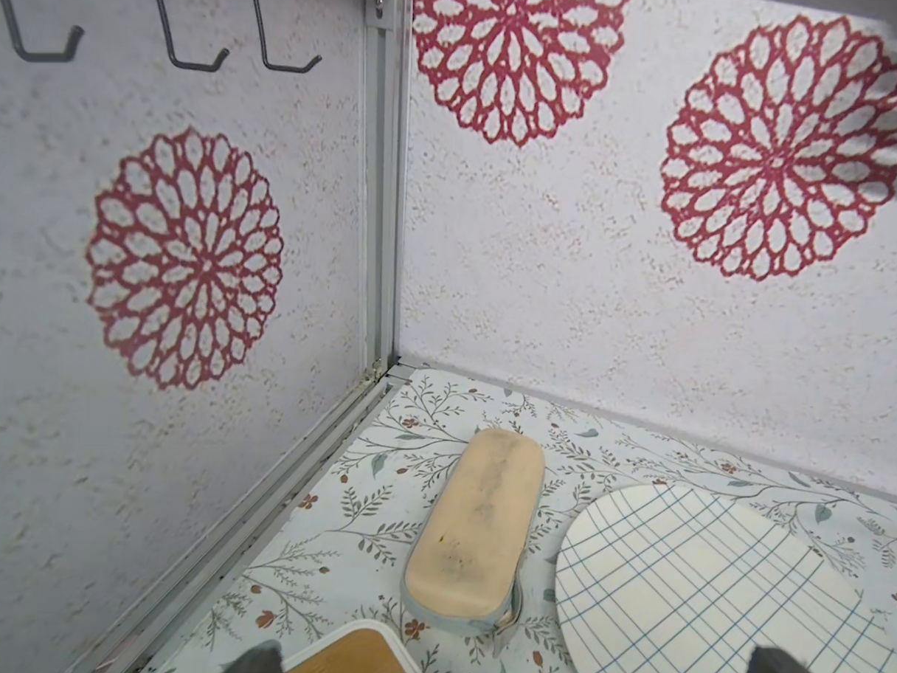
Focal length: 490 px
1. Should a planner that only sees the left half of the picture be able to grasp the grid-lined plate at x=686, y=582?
no
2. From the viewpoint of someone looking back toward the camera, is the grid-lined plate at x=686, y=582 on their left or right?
left
